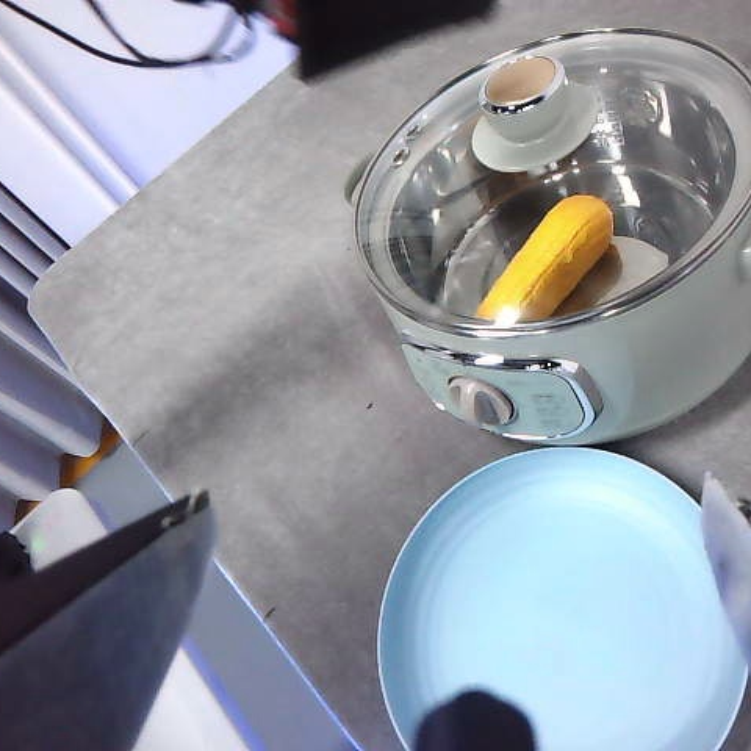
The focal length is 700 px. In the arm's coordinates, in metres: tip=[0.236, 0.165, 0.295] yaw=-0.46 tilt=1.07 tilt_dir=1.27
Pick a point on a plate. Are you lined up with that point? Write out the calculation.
Plate: at (551, 587)
Spot straight below the gripper: below the picture
Error right in the picture ≈ 0.019 m
Error up in the picture ≈ -0.027 m (measured in the arm's xy plane; from this camera angle, the point appears above the landing spot)
Picture right, in the arm's axes = (cos(yaw), sin(yaw)) = (cos(-0.46), sin(-0.46)) = (0.896, -0.444)
Picture up, in the arm's axes = (-sin(yaw), cos(yaw)) = (0.444, 0.896)
Move = error right × picture right + error up × picture up = 0.019 × (0.896, -0.444) + (-0.027) × (0.444, 0.896) = (0.005, -0.033) m
Target = tip + move = (0.236, 0.165) + (0.005, -0.033) = (0.241, 0.132) m
Distance to move = √(0.005² + (-0.033)²) = 0.033 m
Lined up (within 0.02 m)? 0.033 ≥ 0.02, so no
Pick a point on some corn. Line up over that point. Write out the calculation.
Corn: at (571, 235)
Spot straight below the gripper: below the picture
Error right in the picture ≈ 0.018 m
Error up in the picture ≈ 0.280 m
Picture right, in the arm's axes = (cos(yaw), sin(yaw)) = (cos(-0.46), sin(-0.46)) = (0.896, -0.444)
Picture up, in the arm's axes = (-sin(yaw), cos(yaw)) = (0.444, 0.896)
Move = error right × picture right + error up × picture up = 0.018 × (0.896, -0.444) + 0.280 × (0.444, 0.896) = (0.140, 0.243) m
Target = tip + move = (0.236, 0.165) + (0.140, 0.243) = (0.376, 0.408) m
Distance to move = √(0.140² + 0.243²) = 0.280 m
Lined up before moving (within 0.02 m)? 0.280 ≥ 0.02, so no
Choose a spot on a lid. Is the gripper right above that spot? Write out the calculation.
Lid: at (645, 121)
Spot straight below the gripper: below the picture
Error right in the picture ≈ 0.075 m
Error up in the picture ≈ 0.352 m
Picture right, in the arm's axes = (cos(yaw), sin(yaw)) = (cos(-0.46), sin(-0.46)) = (0.896, -0.444)
Picture up, in the arm's axes = (-sin(yaw), cos(yaw)) = (0.444, 0.896)
Move = error right × picture right + error up × picture up = 0.075 × (0.896, -0.444) + 0.352 × (0.444, 0.896) = (0.223, 0.282) m
Target = tip + move = (0.236, 0.165) + (0.223, 0.282) = (0.459, 0.447) m
Distance to move = √(0.223² + 0.282²) = 0.360 m
Lined up (within 0.02 m)? 0.360 ≥ 0.02, so no
